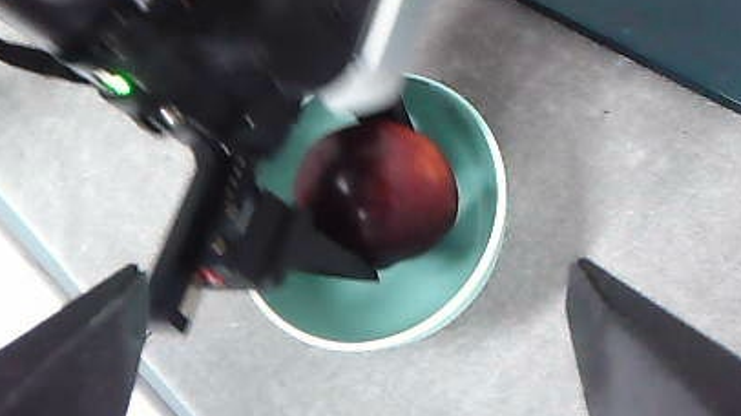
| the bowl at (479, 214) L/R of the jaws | right |
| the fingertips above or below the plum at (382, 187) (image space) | below |
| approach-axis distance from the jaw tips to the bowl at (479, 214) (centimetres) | 19.3 |
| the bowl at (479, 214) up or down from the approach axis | down |
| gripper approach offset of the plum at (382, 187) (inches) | 6.7 |
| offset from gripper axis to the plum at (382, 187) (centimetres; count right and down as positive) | 0.9, 7.2 |
